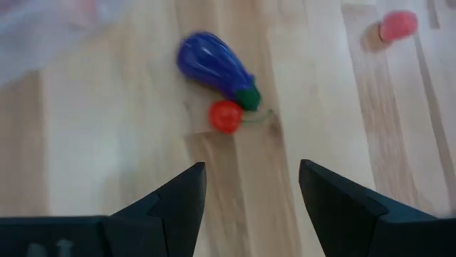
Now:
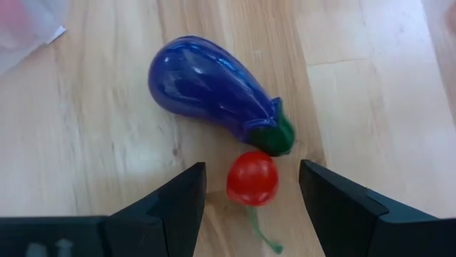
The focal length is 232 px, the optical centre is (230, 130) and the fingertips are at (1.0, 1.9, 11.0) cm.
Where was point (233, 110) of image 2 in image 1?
[226, 78]
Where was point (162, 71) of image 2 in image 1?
[185, 51]
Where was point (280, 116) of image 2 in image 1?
[253, 85]
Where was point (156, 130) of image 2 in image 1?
[174, 89]
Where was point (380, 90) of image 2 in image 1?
[317, 81]
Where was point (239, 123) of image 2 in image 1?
[227, 85]
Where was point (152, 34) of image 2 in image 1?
[173, 26]
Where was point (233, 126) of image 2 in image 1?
[224, 87]
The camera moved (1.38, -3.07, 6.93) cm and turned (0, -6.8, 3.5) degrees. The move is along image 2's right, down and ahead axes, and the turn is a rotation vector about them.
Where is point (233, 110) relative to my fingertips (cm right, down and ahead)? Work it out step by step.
Same point in image 1: (226, 78)
Lens distortion: small
Without the rotation = (226, 78) rotated by (0, 6.8, -3.5) degrees = (250, 77)
Parallax in y = 77 - 110 = -33 px
Pixels from centre = 77 - 130 = -53 px
Depth = (focal length * move down - pixels from centre * move ahead) / parallax = (232 * (-3.07) - (-53) * 6.93) / (-33) = (-712.24 - (-367.29)) / (-33) = -344.95 / (-33) = 10.5 cm
Right of the camera = (x - centre x) * depth / focal length = (233 - 230) * 10.5 / 232 = 0.1 cm
Down from the camera = (y - centre y) * depth / focal length = (110 - 130) * 10.5 / 232 = -0.9 cm
Offset = (right, down, depth) - fingertips = (0.1, -0.9, 10.5) - (1.0, 1.9, 11.0) = (-0.9, -2.8, -0.5) cm
Would the fingertips close on that exact spot? no
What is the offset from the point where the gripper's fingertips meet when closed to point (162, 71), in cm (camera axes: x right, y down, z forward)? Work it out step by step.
Same point in image 1: (185, 51)
Lens distortion: small
Without the rotation = (185, 51) rotated by (0, 6.8, -3.5) degrees = (208, 54)
Parallax in x = 208 - 162 = 46 px
Pixels from centre = 208 - 230 = -22 px
Depth = (focal length * move right - pixels from centre * move ahead) / parallax = (232 * 1.38 - (-22) * 6.93) / 46 = (320.16 - (-152.46)) / 46 = 472.62 / 46 = 10.3 cm
Right of the camera = (x - centre x) * depth / focal length = (162 - 230) * 10.3 / 232 = -3.0 cm
Down from the camera = (y - centre y) * depth / focal length = (71 - 130) * 10.3 / 232 = -2.6 cm
Offset = (right, down, depth) - fingertips = (-3.0, -2.6, 10.3) - (1.0, 1.9, 11.0) = (-4.0, -4.5, -0.7) cm
Would the fingertips close on that exact spot? no
